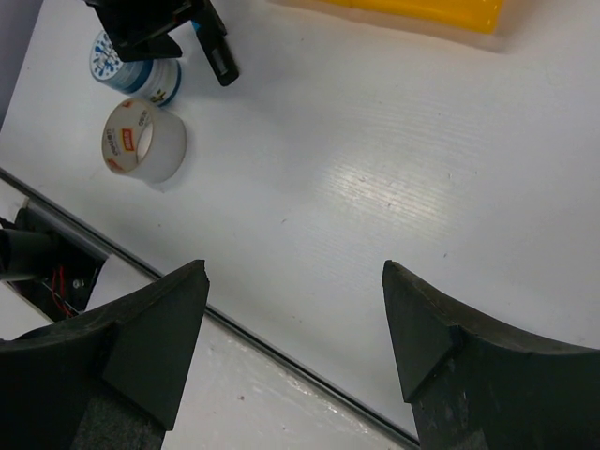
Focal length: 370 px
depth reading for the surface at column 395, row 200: 11.9 inches
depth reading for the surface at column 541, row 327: 9.8 inches
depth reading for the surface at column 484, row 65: 11.2 inches
